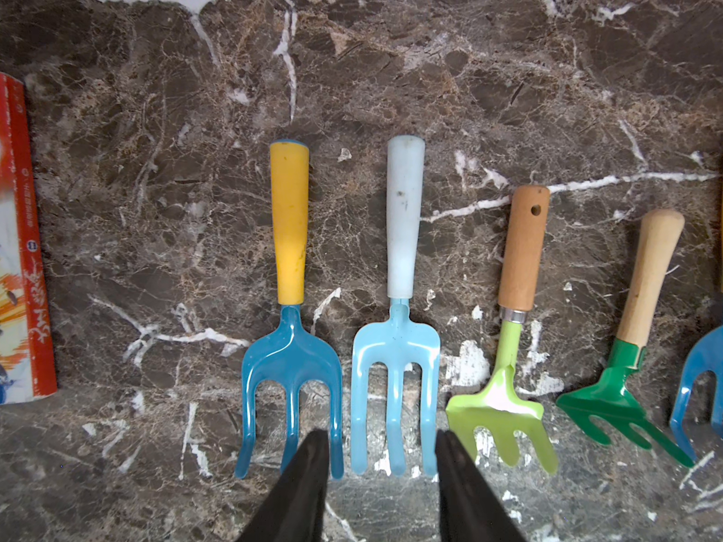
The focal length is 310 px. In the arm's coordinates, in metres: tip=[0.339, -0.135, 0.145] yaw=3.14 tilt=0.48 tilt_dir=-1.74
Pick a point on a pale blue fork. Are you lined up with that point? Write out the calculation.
Pale blue fork: pixel (396, 369)
Spot straight below the gripper: (366, 349)
Offset right in the picture ≈ 0.021 m
Offset up in the picture ≈ -0.015 m
Picture right, in the arm's axes = (cos(yaw), sin(yaw)) = (cos(3.14), sin(3.14)) = (-1.000, 0.002)
Picture up, in the arm's axes = (-sin(yaw), cos(yaw)) = (-0.002, -1.000)
Move = offset right × picture right + offset up × picture up = 0.021 × (-1.000, 0.002) + (-0.015) × (-0.002, -1.000) = (-0.021, 0.015) m
New position = tip + move = (0.339, -0.135) + (-0.021, 0.015) = (0.318, -0.120) m
Length of the move = √((-0.021)² + 0.015²) = 0.026 m
Lined up (within 0.02 m)? 0.026 ≥ 0.02, so no
